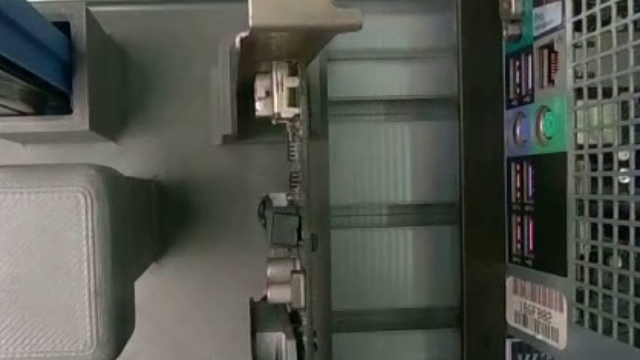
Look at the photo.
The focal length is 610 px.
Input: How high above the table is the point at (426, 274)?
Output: 0.0 centimetres.
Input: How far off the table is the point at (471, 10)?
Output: 1.7 centimetres.
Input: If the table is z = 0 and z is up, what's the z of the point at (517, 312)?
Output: 2.4 centimetres.
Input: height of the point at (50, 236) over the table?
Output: 14.2 centimetres.
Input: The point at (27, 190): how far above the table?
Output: 14.2 centimetres.
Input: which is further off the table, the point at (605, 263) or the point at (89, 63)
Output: The point at (605, 263).
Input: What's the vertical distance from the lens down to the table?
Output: 22.2 centimetres.
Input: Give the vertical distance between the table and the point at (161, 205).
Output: 0.0 centimetres.
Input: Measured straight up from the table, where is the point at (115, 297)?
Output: 13.9 centimetres.
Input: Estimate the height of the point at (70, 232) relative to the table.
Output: 14.2 centimetres.
